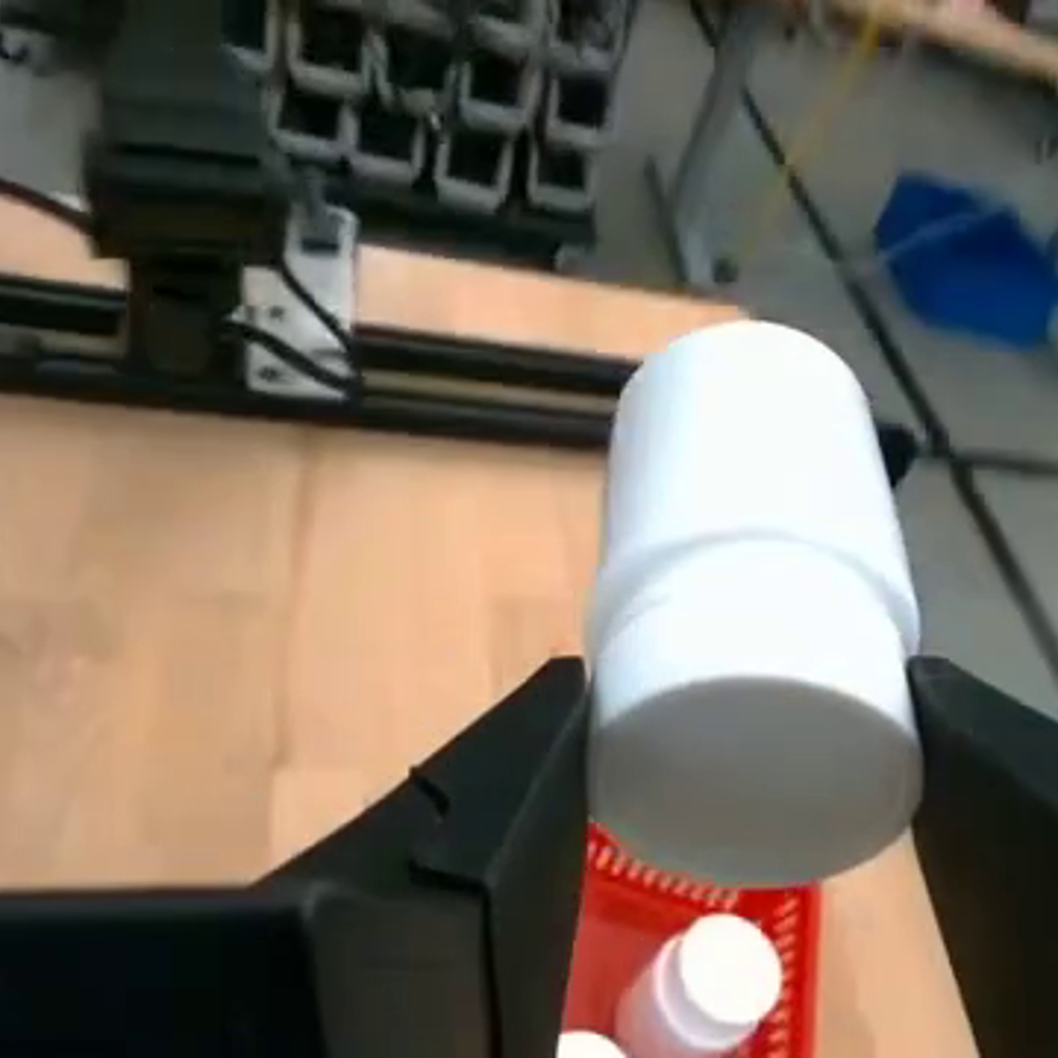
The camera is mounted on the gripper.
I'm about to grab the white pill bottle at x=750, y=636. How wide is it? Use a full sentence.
The estimated width of the white pill bottle at x=750, y=636 is 0.036 m.
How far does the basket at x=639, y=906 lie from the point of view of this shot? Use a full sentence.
The basket at x=639, y=906 appears at a camera distance of 0.391 m.
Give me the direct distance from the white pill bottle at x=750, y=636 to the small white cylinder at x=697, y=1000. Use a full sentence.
A string stretched from the white pill bottle at x=750, y=636 to the small white cylinder at x=697, y=1000 would measure 0.251 m.
